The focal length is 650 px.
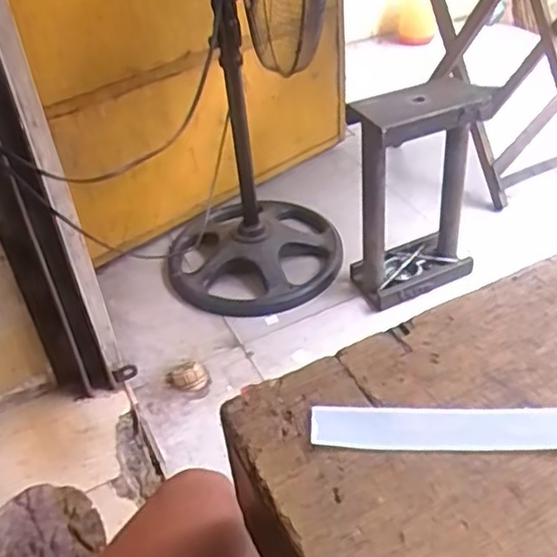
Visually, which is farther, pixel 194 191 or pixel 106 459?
pixel 194 191

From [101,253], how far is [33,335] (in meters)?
0.546

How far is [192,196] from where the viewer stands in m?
1.689

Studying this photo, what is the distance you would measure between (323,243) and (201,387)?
486 millimetres

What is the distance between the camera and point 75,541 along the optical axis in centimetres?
92.2

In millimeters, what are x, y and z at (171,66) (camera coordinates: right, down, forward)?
(-242, -482, 1471)

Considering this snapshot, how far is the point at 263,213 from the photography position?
1656 mm

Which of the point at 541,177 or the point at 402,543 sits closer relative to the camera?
the point at 402,543

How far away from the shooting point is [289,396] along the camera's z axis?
1.452ft

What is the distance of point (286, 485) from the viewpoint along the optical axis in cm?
39.1

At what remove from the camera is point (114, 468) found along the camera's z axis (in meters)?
1.026

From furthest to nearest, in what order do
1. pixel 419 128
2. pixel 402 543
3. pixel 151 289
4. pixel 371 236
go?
pixel 151 289, pixel 371 236, pixel 419 128, pixel 402 543

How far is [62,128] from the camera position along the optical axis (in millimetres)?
1423

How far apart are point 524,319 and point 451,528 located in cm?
17.8

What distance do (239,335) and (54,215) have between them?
0.662 m

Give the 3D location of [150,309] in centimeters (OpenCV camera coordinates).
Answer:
(-29.5, 7.1, 153.9)

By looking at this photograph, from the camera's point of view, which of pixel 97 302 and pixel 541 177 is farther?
pixel 541 177

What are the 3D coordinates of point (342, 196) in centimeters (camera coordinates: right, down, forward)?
(18.9, -24.3, 190.9)

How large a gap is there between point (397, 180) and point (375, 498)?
4.766ft

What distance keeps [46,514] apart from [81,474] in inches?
2.88

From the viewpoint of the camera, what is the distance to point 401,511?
372mm

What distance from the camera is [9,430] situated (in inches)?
43.03

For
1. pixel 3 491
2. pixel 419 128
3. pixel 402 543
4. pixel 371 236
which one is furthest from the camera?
pixel 371 236
